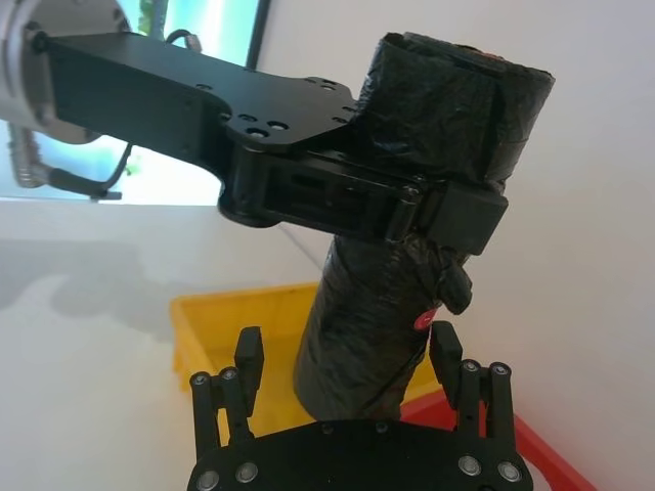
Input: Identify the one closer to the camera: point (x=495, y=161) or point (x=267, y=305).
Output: point (x=495, y=161)
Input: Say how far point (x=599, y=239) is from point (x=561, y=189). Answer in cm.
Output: 5.4
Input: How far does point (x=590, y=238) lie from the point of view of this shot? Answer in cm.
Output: 33.7
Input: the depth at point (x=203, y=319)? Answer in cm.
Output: 40.8
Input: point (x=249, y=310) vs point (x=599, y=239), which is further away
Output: point (x=249, y=310)
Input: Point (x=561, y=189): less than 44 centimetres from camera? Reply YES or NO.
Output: YES
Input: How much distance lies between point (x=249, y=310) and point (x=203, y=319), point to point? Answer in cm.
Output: 5.1
